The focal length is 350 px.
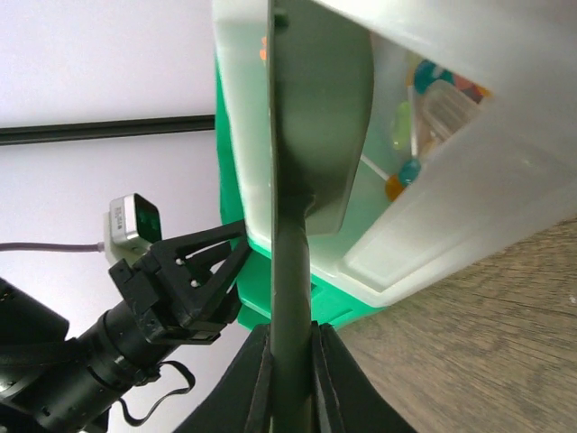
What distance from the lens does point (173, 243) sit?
0.846ft

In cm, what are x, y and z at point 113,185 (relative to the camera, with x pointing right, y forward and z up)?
(-38.9, 78.5, 7.0)

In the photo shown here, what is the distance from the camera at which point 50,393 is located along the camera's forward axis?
0.809 ft

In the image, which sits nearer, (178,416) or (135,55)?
(135,55)

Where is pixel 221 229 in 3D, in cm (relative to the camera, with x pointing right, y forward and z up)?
(-4.9, 26.6, -1.0)

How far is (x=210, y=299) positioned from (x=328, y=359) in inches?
7.13

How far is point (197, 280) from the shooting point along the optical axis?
0.252m

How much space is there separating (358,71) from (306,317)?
0.058 m

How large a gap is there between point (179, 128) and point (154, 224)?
21.92 inches

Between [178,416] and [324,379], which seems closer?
[324,379]

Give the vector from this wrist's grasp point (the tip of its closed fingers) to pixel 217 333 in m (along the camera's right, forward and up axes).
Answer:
(-0.057, 0.186, -0.059)

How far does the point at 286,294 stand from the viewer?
0.084 metres

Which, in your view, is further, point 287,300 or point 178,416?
point 178,416

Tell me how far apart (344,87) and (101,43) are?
0.569 m

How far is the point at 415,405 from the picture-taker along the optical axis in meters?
0.195

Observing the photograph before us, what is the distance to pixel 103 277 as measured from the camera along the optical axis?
0.765 m

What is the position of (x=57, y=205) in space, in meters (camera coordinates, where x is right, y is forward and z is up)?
(-0.498, 0.756, 0.024)

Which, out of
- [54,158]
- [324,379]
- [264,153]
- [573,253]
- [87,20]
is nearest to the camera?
[324,379]

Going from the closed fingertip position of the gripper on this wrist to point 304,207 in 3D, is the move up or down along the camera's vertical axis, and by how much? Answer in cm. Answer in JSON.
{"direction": "up", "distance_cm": 3.7}

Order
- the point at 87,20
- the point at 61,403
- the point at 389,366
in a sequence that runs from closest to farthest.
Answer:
the point at 389,366, the point at 61,403, the point at 87,20

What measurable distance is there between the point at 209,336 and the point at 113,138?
0.671 meters

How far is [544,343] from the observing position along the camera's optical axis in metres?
0.112

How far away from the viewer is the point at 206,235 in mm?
263

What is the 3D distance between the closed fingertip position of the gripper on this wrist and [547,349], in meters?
0.083

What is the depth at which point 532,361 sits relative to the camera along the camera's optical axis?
0.117 meters

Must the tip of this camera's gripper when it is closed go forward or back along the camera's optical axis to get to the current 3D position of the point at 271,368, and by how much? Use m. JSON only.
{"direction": "back", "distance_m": 0.020}

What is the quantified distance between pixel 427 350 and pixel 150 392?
0.763 meters
